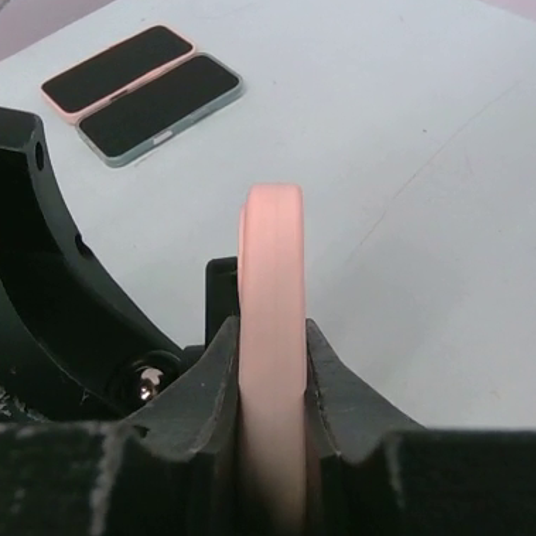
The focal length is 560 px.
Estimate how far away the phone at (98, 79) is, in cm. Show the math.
Real size ≈ 14.6 cm
Endpoints: (53, 105), (178, 35)
Size in pixels = √((178 - 53)² + (105 - 35)²) = 143 px
Depth = focal length × real size / size in pixels = 560 × 14.6 / 143 = 57.2 cm
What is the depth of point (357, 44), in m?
0.552
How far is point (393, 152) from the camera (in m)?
0.463
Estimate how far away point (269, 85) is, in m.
0.525
